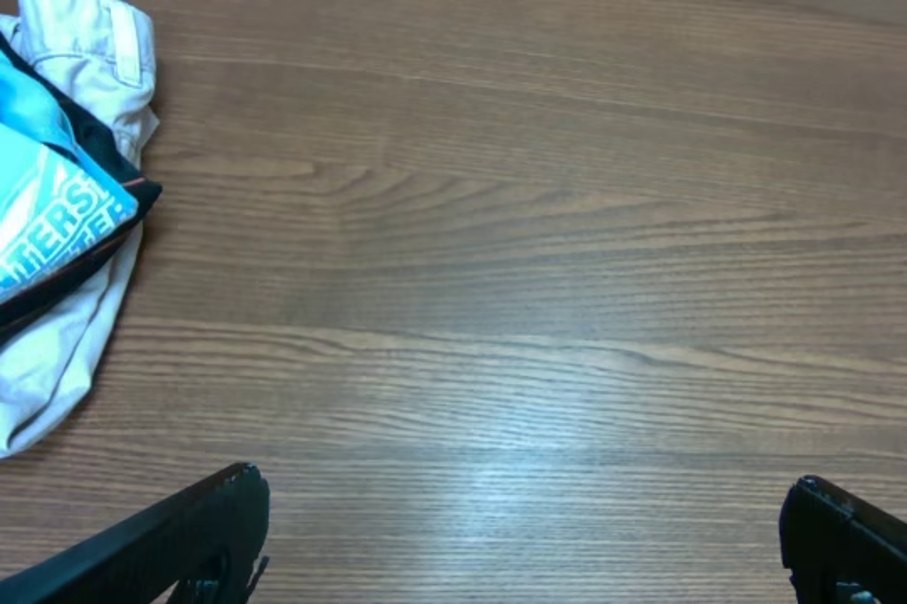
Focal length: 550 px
> how much further forward from the fingertips to the white cloth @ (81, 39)
Answer in a sentence.
In the pointing direction, the distance still to close between the jaws and the white cloth is 273 mm.
> How far vertically does the white cloth sit from the gripper's forward line, in the gripper's own frame? Answer in a sentence.
Aligning the fingers with the white cloth, as seen in the wrist camera, takes a vertical move of 72 mm up.
> I need to line up with the white cloth. How far sideways? Answer in a sentence.
The left/right gap between the gripper fingers and the white cloth measures 257 mm left.
